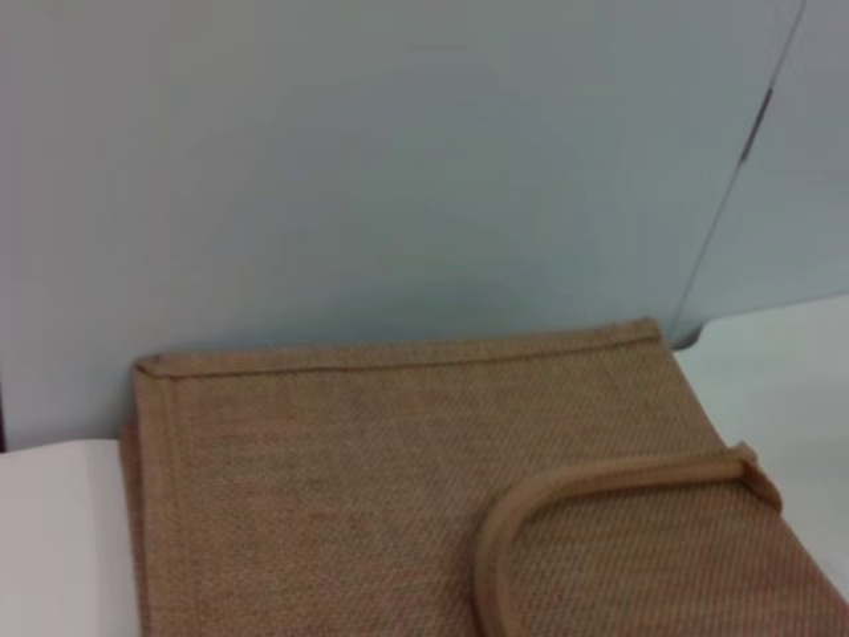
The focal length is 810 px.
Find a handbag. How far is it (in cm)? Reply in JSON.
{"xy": [399, 465], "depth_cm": 33.0}
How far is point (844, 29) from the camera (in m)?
0.453
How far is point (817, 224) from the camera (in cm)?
54.6
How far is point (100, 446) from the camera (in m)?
0.344
